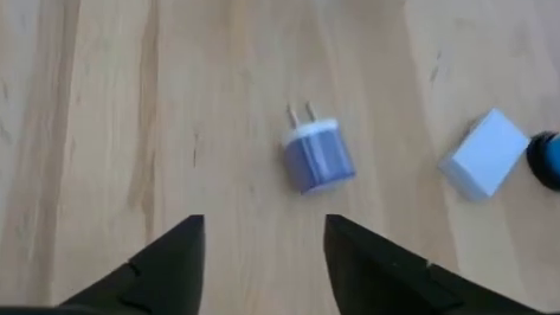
Tell me how wide the small white block is. I need it in cm. Roughly is fine. Format: JSON
Answer: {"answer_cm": 3}
